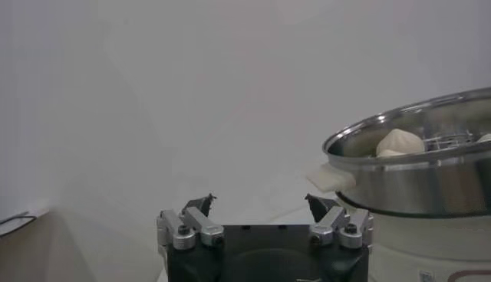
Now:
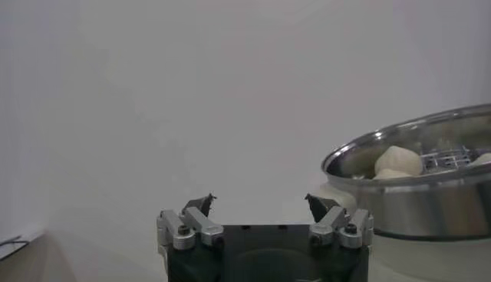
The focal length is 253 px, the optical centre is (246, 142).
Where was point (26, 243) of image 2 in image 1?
[33, 218]
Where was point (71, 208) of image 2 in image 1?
[76, 187]
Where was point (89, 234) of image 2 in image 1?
[93, 212]
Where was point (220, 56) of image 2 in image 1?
[224, 37]
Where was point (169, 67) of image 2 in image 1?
[172, 48]
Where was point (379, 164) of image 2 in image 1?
[381, 146]
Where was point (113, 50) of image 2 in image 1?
[117, 29]
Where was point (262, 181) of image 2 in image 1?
[264, 164]
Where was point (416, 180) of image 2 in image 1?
[415, 158]
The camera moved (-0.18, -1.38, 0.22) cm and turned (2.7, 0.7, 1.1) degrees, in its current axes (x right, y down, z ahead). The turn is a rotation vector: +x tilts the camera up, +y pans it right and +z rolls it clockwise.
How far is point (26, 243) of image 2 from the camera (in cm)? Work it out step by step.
Match in image 1: (33, 218)
Lens distortion: small
With the camera's turn undone = (33, 218) rotated by (-2.7, -0.7, -1.1) degrees = (26, 236)
Disparity in y = 236 - 243 = -7 px, too small to triangulate
Depth by eye ~ 55.2 cm
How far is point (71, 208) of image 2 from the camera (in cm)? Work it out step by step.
Match in image 1: (76, 187)
Lens distortion: small
With the camera's turn undone = (76, 187) rotated by (-2.7, -0.7, -1.1) degrees = (71, 203)
Disparity in y = 203 - 208 = -5 px, too small to triangulate
Depth by eye ~ 64.4 cm
